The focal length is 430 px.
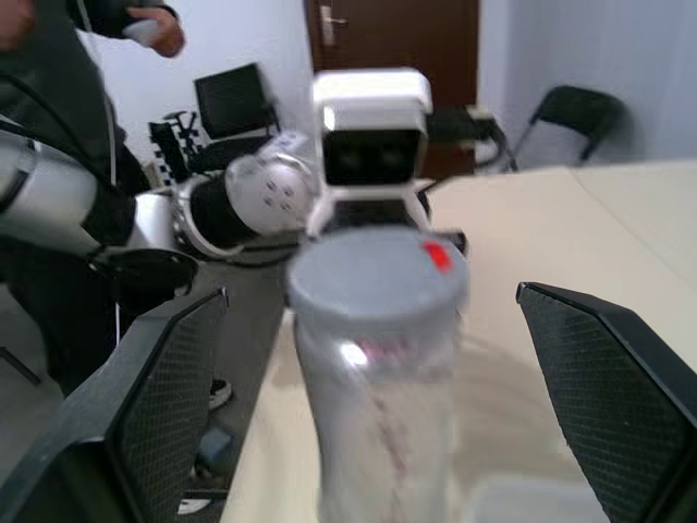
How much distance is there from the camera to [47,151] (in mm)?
273

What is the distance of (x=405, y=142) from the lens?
6.63 inches

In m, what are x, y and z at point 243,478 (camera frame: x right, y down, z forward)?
(-0.064, 0.146, 0.277)

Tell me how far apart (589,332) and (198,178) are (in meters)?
0.303

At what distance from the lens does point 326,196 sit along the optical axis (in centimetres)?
20.8

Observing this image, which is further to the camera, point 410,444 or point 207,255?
point 207,255

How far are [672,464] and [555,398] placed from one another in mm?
30

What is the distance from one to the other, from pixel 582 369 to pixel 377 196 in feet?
0.436

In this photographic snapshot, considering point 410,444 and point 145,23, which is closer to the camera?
point 410,444

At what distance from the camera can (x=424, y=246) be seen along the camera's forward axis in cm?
12.3

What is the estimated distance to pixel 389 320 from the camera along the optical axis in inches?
3.90

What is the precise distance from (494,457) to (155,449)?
25.8 cm

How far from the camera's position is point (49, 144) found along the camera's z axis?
27.6cm

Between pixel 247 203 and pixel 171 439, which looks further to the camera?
pixel 247 203

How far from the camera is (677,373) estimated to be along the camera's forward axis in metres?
0.062

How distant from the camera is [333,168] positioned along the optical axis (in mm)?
183

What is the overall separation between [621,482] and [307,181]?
23.9cm

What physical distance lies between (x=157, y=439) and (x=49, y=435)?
0.050 ft

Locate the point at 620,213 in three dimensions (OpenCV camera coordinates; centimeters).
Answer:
(35.0, -5.3, 53.3)

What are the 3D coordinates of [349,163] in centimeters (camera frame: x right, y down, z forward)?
(0.3, -3.9, 18.1)

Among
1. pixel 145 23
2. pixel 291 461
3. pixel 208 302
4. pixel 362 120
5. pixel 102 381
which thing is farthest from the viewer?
pixel 145 23

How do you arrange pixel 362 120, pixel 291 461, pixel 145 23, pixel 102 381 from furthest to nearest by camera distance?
1. pixel 145 23
2. pixel 291 461
3. pixel 362 120
4. pixel 102 381

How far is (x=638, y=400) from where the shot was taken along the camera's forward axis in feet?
0.210
